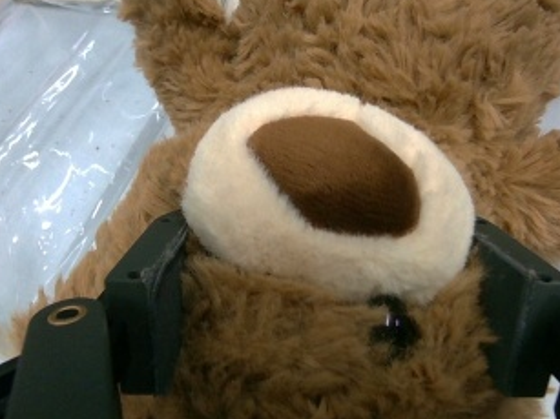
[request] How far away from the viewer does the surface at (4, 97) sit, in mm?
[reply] Approximately 276 mm.
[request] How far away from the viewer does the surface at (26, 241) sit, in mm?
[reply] The depth is 219 mm.
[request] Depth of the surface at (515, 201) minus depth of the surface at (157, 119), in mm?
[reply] About -136 mm.
